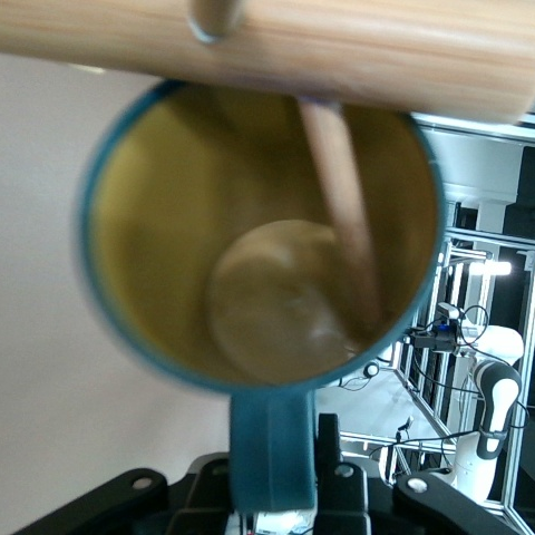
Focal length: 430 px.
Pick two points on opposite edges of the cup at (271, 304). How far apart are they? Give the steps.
Real span ≈ 7.4 cm
Endpoints: (88, 278), (406, 324)
Span in pixels = √((406 − 88)² + (324 − 278)²) = 321 px
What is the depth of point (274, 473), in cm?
10.0
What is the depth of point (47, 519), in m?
0.10
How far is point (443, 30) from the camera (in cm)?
8.3
